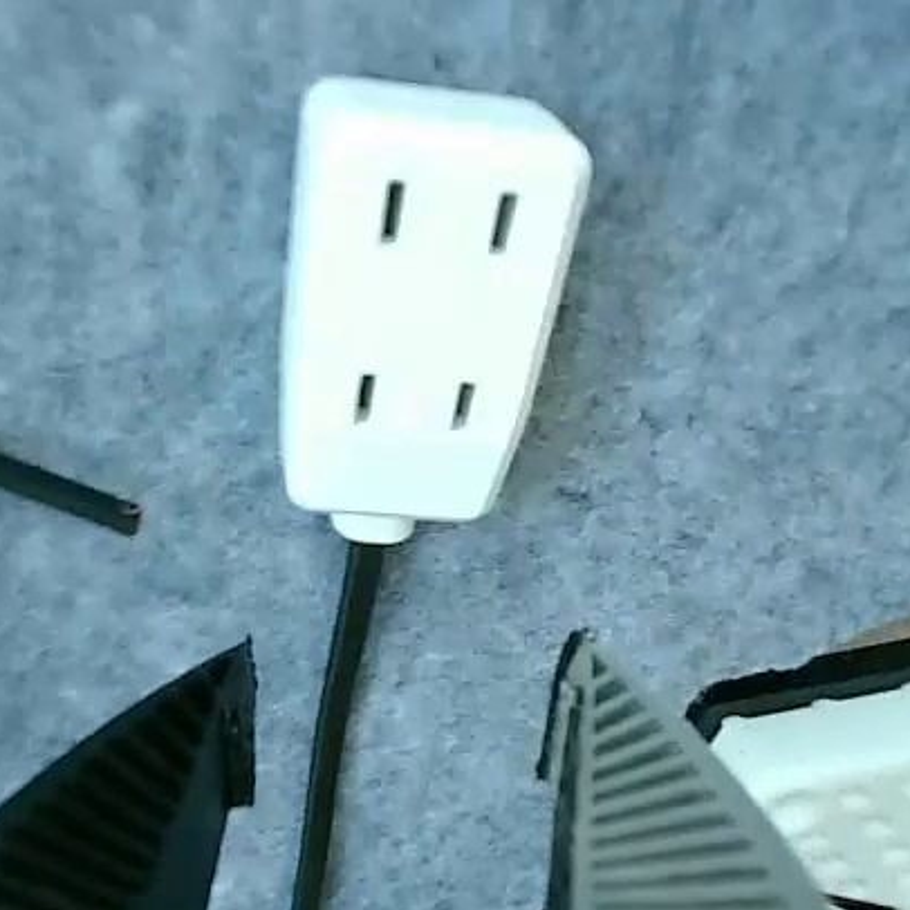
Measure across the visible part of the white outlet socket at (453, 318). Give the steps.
Physical size ≈ 3.1 cm
Edges: (283, 303), (551, 328)
Size in the image = √((551 − 283)² + (328 − 303)²) = 269 px
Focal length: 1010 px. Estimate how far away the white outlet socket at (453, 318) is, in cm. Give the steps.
Depth = focal length × physical size / size in the image = 1010 × 3.1 / 269 = 11.6 cm
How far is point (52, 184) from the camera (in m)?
0.12
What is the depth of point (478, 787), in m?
0.18
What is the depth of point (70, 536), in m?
0.15
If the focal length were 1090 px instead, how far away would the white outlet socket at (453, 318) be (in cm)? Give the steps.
Depth = focal length × physical size / size in the image = 1090 × 3.1 / 269 = 12.6 cm
